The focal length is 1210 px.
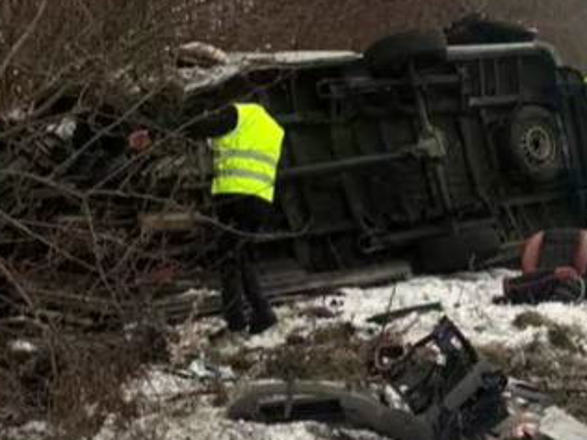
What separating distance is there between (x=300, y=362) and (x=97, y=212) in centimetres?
139

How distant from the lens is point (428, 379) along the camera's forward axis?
568 cm

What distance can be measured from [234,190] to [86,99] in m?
1.17

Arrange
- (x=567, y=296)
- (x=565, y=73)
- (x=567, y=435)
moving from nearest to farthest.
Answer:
(x=567, y=435) < (x=567, y=296) < (x=565, y=73)

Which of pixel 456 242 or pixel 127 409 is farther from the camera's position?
pixel 456 242

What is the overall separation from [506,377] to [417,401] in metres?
0.50

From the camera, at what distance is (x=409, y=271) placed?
943cm

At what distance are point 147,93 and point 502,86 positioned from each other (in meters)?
4.48

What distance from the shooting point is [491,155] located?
1010cm

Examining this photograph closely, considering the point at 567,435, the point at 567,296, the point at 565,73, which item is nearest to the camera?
the point at 567,435

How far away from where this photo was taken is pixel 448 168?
9.86 metres

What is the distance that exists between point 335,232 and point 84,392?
4.16m

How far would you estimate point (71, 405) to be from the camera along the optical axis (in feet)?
17.0

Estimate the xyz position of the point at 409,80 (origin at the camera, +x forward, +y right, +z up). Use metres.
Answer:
(9.45, 0.91, 1.09)

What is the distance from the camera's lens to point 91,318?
5675 mm

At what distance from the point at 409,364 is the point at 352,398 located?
56 cm

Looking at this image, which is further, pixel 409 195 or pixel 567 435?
pixel 409 195

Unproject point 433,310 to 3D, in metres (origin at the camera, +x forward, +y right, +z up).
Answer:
(8.41, 0.98, -0.64)

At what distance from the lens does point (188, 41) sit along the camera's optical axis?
8.43 metres

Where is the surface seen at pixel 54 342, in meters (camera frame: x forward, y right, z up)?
(4.83, -0.94, -0.49)

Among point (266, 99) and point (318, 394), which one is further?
point (266, 99)

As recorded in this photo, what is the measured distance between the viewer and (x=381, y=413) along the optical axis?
17.7ft

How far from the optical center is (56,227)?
5078 mm
